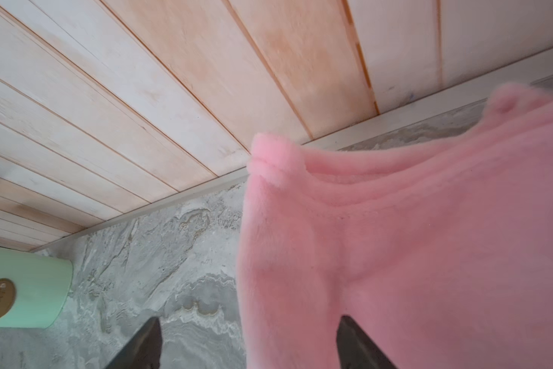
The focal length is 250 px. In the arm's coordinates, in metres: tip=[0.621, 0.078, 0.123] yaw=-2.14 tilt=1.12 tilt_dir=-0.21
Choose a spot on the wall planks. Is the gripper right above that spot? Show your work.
Wall planks: pixel (60, 100)
Where the gripper would land: (344, 341)
Offset right in the image ≈ -0.188 m
Offset up in the image ≈ 0.185 m
Image right, in the arm's axes = (cos(yaw), sin(yaw)) = (cos(-2.14), sin(-2.14)) = (-0.539, -0.842)
Image up, in the arm's axes = (-sin(yaw), cos(yaw)) = (0.842, -0.539)
Move = offset right * image right + offset up * image up = -0.188 * (-0.539, -0.842) + 0.185 * (0.842, -0.539) = (0.257, 0.059) m
Target = tip + move = (0.621, 0.078) + (0.257, 0.059) = (0.878, 0.137) m
Length of the move = sqrt(0.257^2 + 0.059^2) = 0.264 m
Lined up (within 0.02 m)? 0.264 >= 0.02, so no
